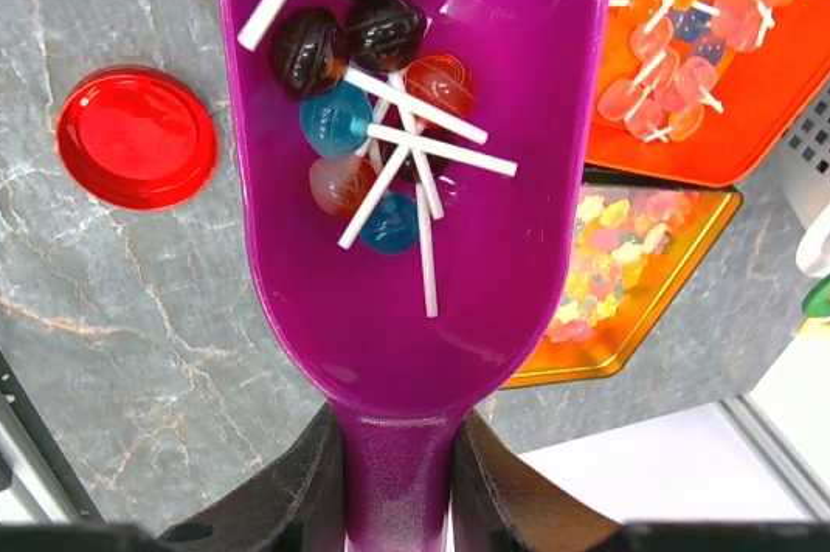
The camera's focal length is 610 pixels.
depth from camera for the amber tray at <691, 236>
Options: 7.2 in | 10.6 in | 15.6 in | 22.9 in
15.6 in
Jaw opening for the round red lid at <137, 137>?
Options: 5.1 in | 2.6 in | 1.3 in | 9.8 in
2.6 in
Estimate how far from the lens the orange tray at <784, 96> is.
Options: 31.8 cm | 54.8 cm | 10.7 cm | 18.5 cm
31.8 cm
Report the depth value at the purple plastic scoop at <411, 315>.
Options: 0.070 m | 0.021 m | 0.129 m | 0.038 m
0.129 m
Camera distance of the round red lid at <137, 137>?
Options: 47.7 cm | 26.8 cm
26.8 cm
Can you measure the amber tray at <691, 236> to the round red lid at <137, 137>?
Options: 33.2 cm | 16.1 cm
33.2 cm
